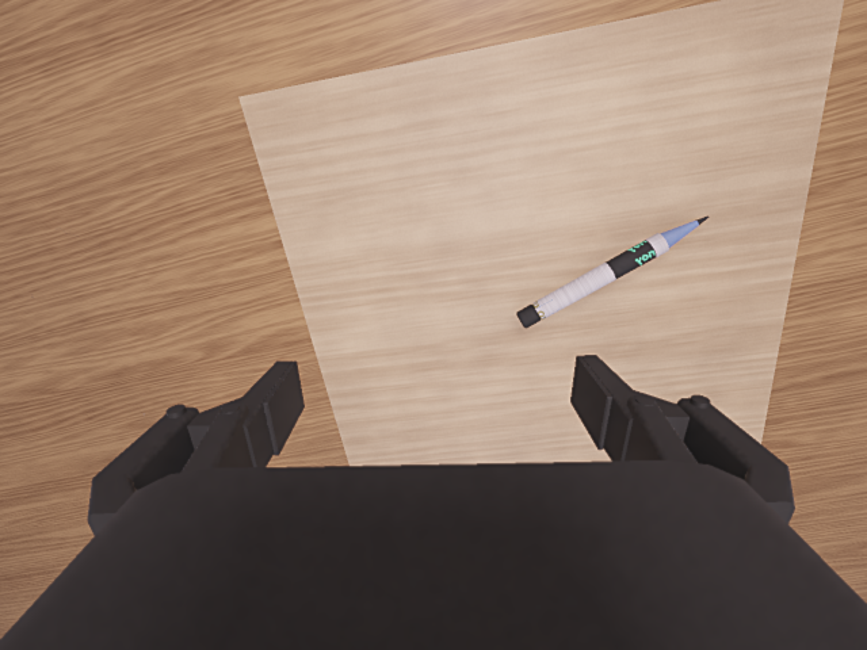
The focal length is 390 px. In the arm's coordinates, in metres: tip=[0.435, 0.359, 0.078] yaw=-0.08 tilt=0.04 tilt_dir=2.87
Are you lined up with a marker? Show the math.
Marker: pixel (604, 274)
Spot straight below the gripper: (442, 292)
Offset right in the picture ≈ 0.094 m
Offset up in the picture ≈ 0.014 m
Picture right, in the arm's axes = (cos(yaw), sin(yaw)) = (cos(-0.08), sin(-0.08)) = (0.997, -0.080)
Picture up, in the arm's axes = (-sin(yaw), cos(yaw)) = (0.080, 0.997)
Move = offset right × picture right + offset up × picture up = 0.094 × (0.997, -0.080) + 0.014 × (0.080, 0.997) = (0.095, 0.006) m
New position = tip + move = (0.435, 0.359) + (0.095, 0.006) = (0.530, 0.365) m
Distance to move = √(0.095² + 0.006²) = 0.095 m
Lined up (within 0.02 m)? 0.095 ≥ 0.02, so no
